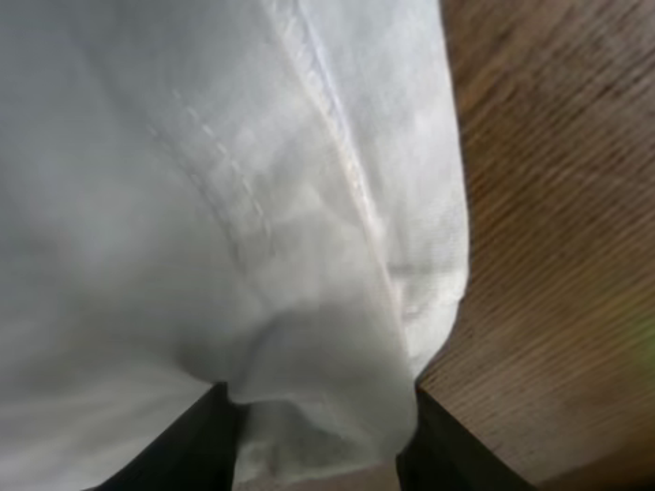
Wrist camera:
how far apart the spot at (105, 202) and the spot at (457, 59)
Answer in meters. Return JSON.
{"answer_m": 0.050}
the camera and the spot at (317, 198) less than 0.04m apart? Return JSON.
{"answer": false}
Give me the range from the camera to the spot at (558, 296). Answer in meters. Return JSON.
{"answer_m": 0.076}
What's the 3D distance the spot at (88, 210) to the spot at (558, 296)? Answer in meters. Return JSON.
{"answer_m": 0.077}
quick q: the spot at (457, 59) farther from cam than the spot at (294, 323)? Return JSON.
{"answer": false}
